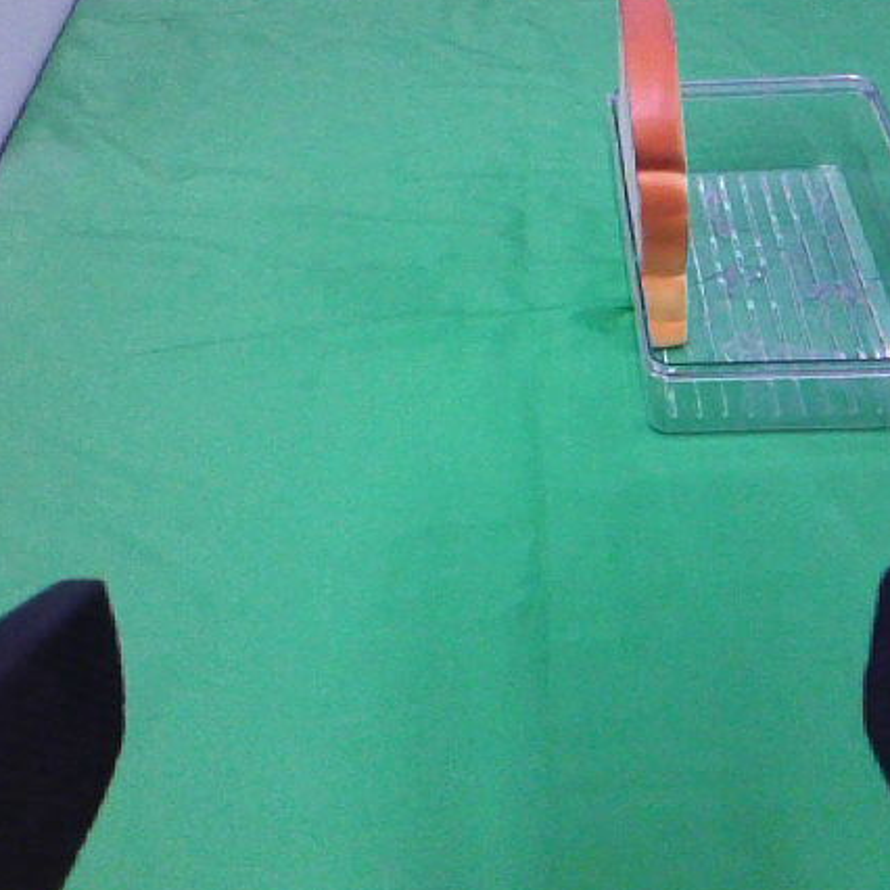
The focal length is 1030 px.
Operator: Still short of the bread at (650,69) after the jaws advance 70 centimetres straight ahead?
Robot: no
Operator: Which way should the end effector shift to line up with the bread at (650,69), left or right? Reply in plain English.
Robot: To grasp the bread at (650,69), the jaws have to slide right.
